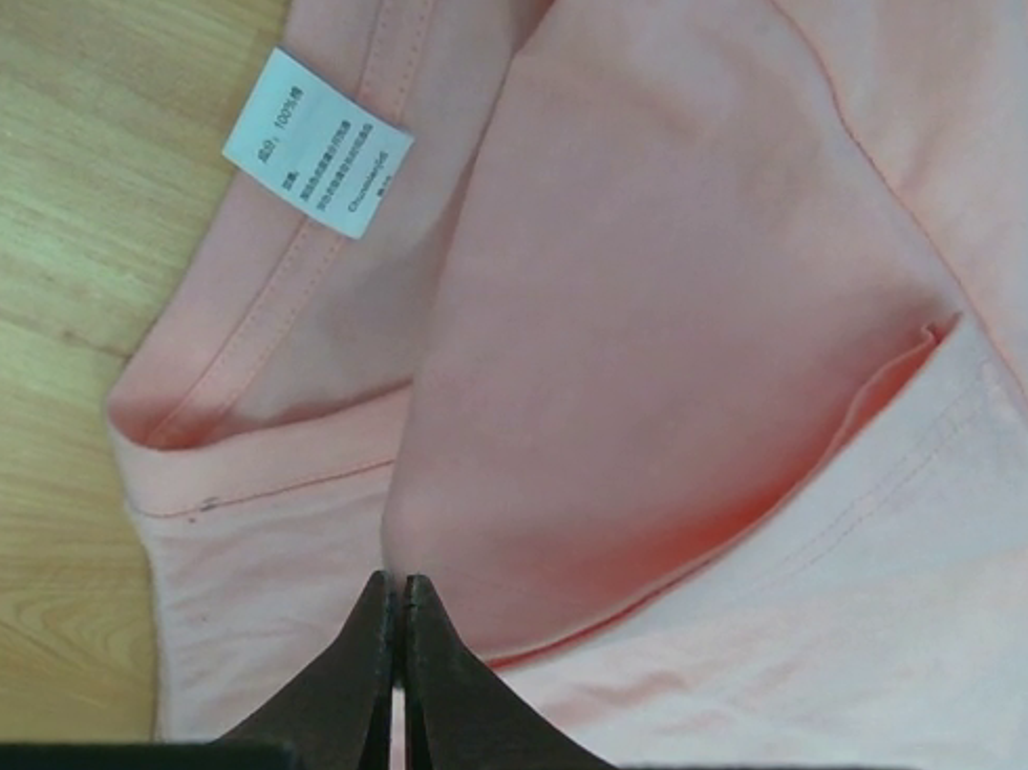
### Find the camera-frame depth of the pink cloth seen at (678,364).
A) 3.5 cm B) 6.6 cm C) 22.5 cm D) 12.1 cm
C

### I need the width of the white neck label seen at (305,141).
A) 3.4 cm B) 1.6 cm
A

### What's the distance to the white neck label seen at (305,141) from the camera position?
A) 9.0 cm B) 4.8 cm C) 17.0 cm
C

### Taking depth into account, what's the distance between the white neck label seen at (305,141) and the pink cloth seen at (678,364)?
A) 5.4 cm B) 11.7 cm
B

